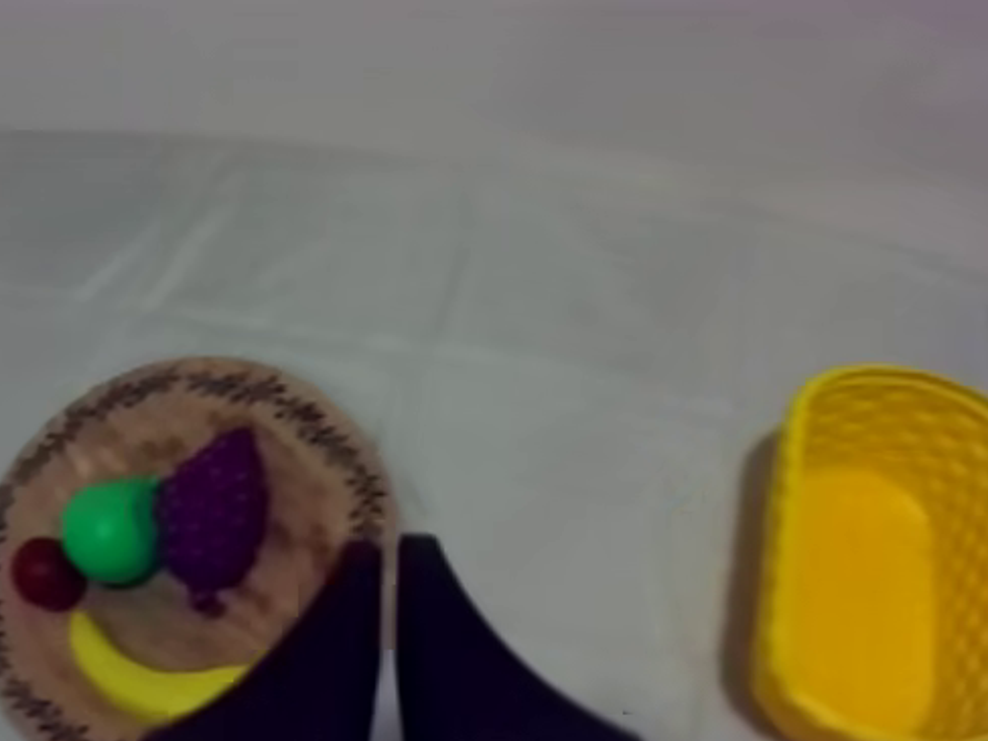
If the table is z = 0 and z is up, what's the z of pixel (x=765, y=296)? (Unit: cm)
0.0
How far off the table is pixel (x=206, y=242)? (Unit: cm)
0.0
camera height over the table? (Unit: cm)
45.8
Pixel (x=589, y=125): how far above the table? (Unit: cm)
5.1
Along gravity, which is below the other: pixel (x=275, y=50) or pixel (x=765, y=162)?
pixel (x=765, y=162)
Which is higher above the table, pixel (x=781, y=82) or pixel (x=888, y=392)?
pixel (x=781, y=82)
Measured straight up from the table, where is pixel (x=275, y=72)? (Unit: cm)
7.3
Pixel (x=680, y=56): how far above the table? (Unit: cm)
12.7
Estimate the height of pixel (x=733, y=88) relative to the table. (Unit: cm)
10.8
